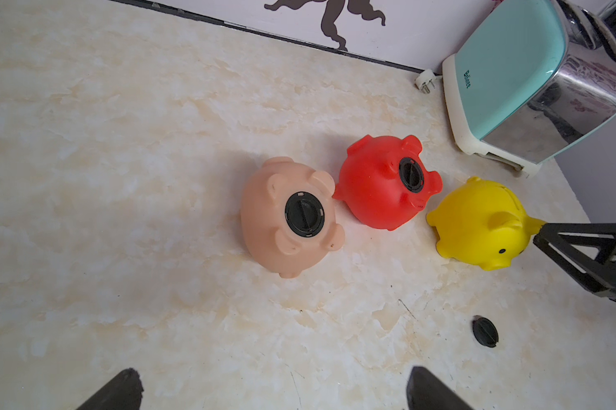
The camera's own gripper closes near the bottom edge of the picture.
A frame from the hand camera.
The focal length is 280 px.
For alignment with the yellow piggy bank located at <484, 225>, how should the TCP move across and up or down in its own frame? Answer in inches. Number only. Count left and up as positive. [-10.8, -2.8]
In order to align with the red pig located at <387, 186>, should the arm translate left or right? right
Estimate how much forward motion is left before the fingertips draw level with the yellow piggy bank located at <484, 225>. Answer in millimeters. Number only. 260
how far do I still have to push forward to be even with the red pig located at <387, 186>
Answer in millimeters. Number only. 250
